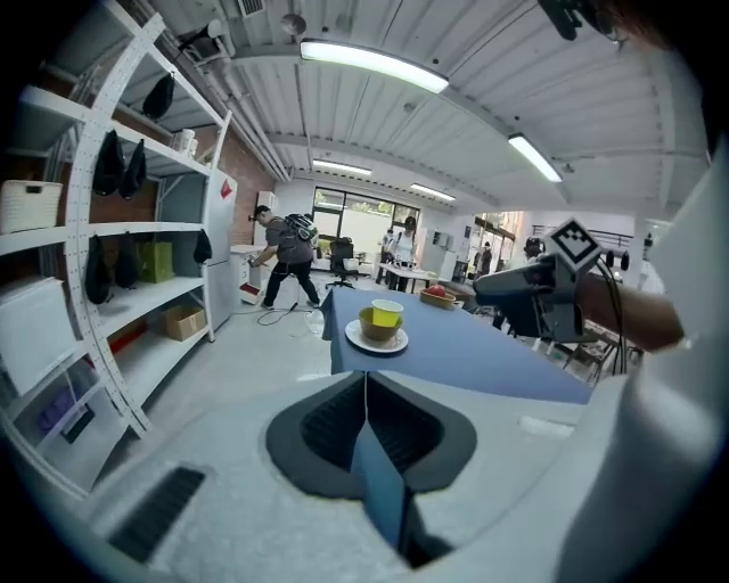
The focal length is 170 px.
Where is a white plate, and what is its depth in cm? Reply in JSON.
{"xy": [353, 330], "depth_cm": 41.2}
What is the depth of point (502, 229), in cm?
446.4
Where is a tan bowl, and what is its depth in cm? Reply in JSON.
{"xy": [376, 333], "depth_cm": 37.9}
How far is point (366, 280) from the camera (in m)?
4.721
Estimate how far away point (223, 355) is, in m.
1.179
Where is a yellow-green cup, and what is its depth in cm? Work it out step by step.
Position in the image: (385, 312)
Edge pixels: (373, 313), (401, 313)
Apparent size = 401 − 373 = 28 px
Actual size ≈ 6.8 cm
Distance = focal length × actual size / apparent size = 170 × 6.8 / 28 = 41.3 cm
